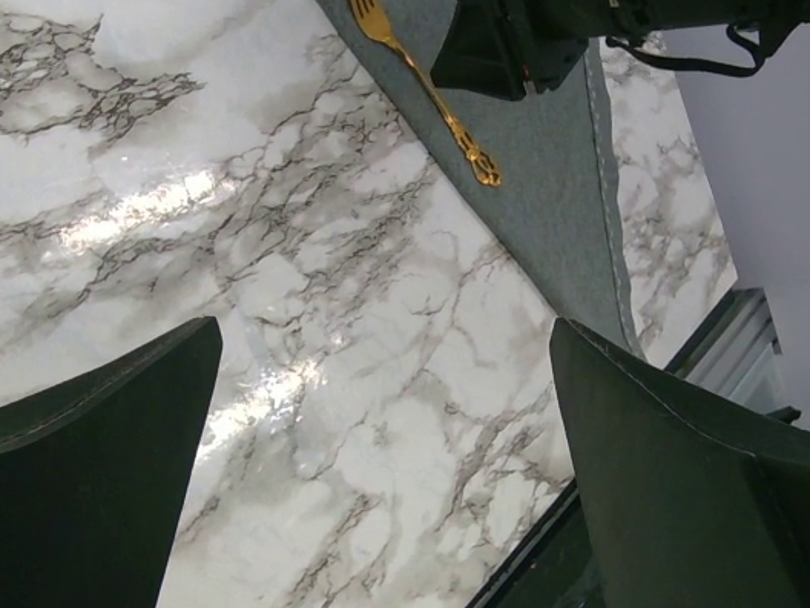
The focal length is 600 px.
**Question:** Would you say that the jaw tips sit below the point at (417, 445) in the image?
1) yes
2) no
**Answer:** 2

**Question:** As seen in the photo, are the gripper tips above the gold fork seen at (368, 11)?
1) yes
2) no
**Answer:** 2

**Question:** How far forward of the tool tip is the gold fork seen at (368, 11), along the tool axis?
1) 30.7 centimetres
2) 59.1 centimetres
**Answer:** 1

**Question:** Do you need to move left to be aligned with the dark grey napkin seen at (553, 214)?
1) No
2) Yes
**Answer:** 1

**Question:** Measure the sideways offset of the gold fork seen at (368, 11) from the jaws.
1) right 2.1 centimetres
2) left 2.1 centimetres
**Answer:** 2

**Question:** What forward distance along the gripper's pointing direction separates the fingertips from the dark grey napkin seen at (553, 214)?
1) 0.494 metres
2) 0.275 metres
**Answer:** 2

